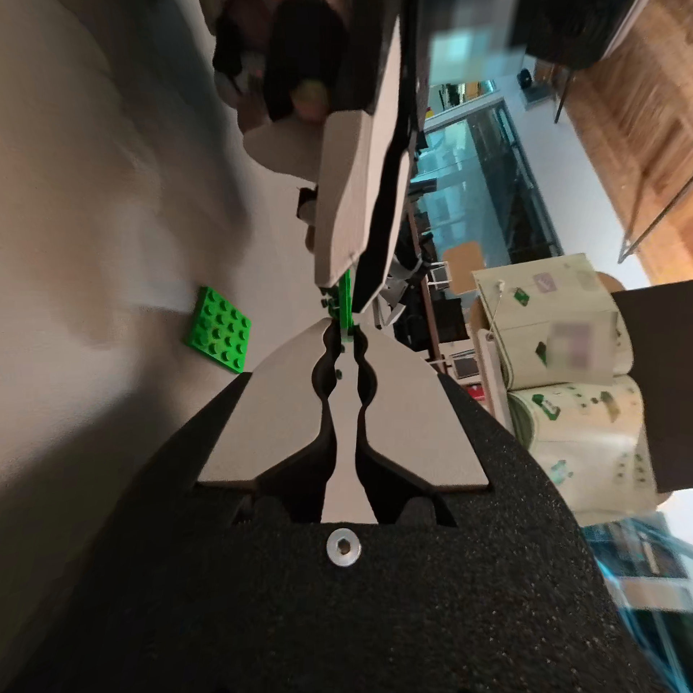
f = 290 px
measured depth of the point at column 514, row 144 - 448.1 cm.
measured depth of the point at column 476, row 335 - 44.0 cm.
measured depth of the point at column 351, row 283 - 40.6 cm.
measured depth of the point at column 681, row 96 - 253.9 cm.
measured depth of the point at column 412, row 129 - 15.8 cm.
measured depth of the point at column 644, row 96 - 325.5 cm.
